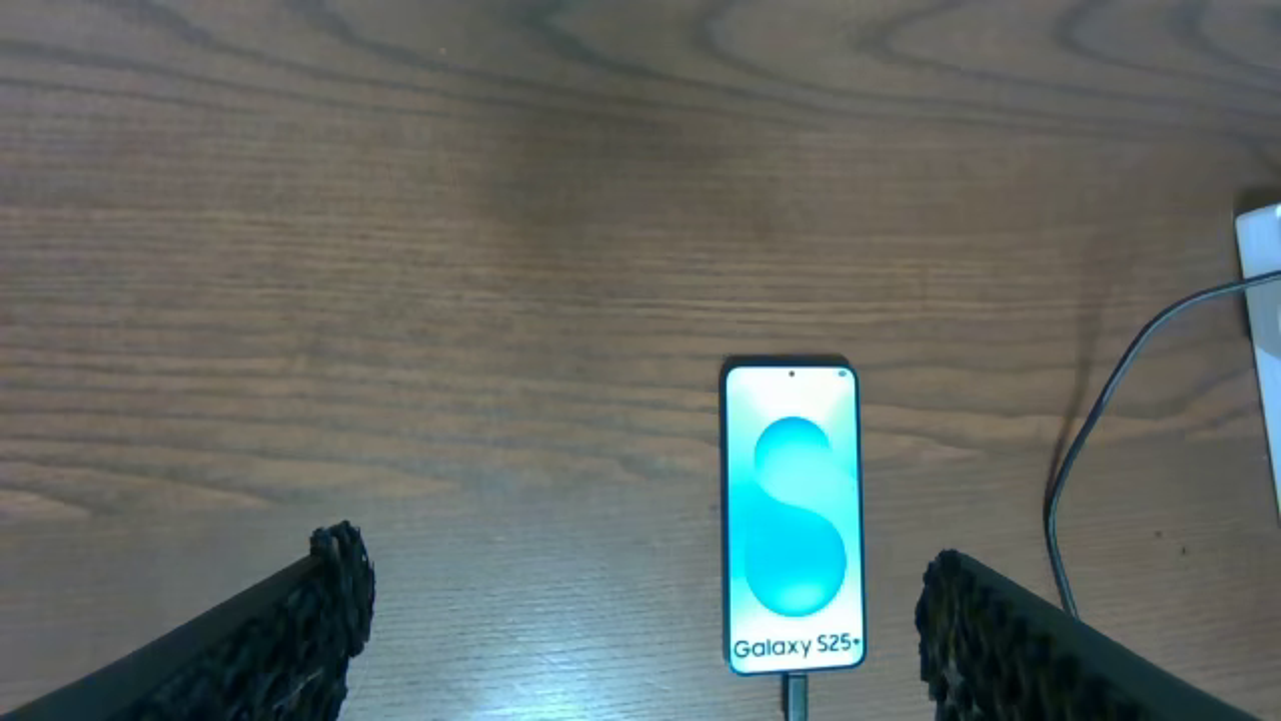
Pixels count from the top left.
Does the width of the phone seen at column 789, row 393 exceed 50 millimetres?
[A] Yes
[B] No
A
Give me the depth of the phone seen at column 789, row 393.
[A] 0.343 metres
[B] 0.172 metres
A
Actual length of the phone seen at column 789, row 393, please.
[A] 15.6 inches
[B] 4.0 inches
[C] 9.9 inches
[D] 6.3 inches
D
